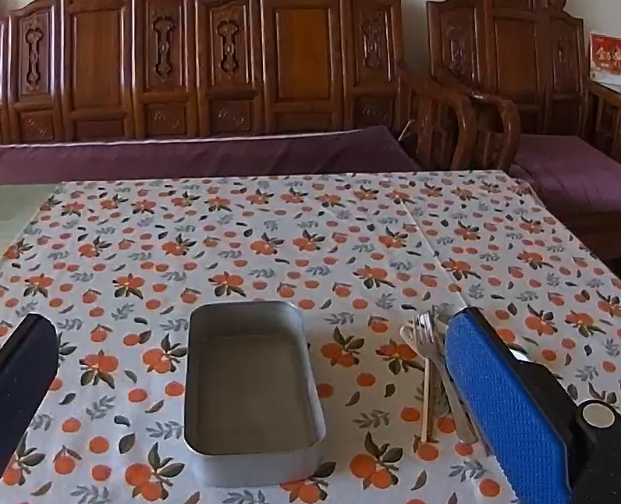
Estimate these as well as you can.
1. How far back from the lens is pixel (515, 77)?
~159.2 cm
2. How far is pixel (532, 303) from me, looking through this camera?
~63.7 cm
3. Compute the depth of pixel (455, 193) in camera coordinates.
~94.2 cm
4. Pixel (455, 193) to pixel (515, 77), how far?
~95.6 cm
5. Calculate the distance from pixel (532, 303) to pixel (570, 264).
~15.0 cm
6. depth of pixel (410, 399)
~49.8 cm
